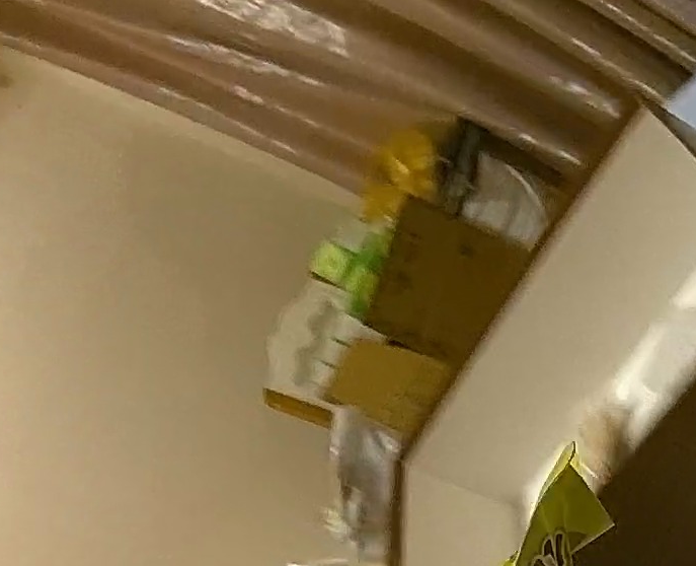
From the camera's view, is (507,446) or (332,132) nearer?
(507,446)

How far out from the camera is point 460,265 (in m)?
1.524

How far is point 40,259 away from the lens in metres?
1.930

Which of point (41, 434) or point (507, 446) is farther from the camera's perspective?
point (41, 434)

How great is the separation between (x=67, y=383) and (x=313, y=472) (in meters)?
0.681

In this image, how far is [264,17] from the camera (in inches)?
66.98

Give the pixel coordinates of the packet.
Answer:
(555, 527)

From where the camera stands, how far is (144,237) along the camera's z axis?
2.043 m

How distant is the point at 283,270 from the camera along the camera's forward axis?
2.135 meters

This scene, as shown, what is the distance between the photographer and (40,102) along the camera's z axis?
2.106m

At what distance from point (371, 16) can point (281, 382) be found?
87.3 centimetres

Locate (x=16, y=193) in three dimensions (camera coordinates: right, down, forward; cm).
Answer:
(-93.4, -27.7, 198.3)

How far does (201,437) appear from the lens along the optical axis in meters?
1.878

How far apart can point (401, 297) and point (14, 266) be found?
3.611 feet

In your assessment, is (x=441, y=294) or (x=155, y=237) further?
(x=155, y=237)

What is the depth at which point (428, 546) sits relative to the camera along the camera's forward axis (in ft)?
1.684

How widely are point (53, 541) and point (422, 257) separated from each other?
1102mm

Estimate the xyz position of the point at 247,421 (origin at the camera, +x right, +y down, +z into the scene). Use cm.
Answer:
(-26.2, 34.7, 192.4)
